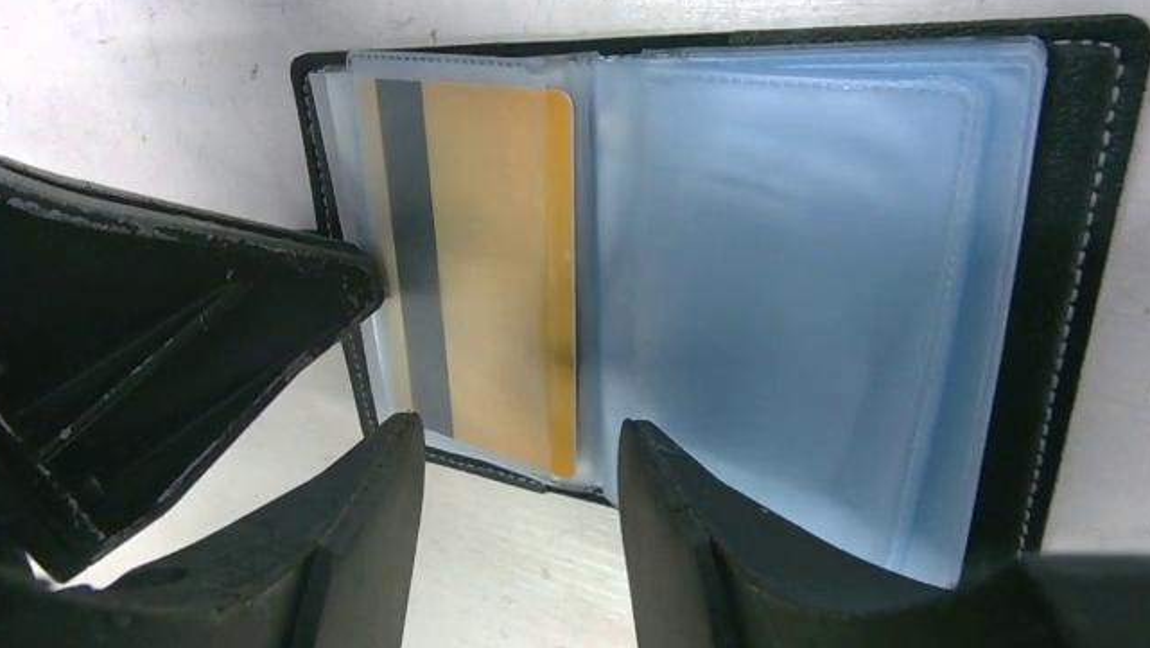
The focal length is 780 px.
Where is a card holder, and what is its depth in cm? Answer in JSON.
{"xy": [806, 325], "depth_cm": 13.8}
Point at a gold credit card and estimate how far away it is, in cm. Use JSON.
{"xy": [469, 142], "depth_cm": 16.0}
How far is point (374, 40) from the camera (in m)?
0.17
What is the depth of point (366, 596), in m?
0.10
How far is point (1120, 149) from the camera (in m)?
0.11
